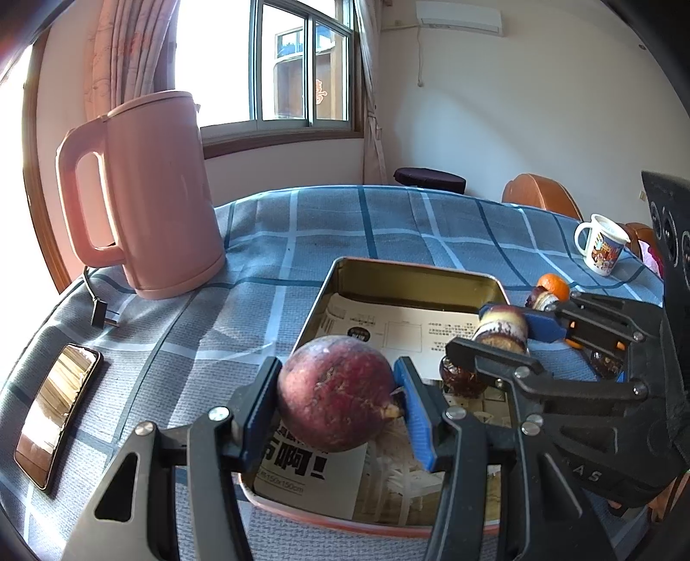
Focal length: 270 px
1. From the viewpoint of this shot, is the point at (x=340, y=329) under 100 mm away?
nope
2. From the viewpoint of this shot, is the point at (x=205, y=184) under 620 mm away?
yep
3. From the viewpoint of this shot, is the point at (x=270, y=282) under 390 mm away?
yep
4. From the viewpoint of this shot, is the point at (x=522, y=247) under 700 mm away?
yep
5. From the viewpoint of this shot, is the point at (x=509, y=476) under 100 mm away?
yep
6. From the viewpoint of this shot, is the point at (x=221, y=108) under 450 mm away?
nope
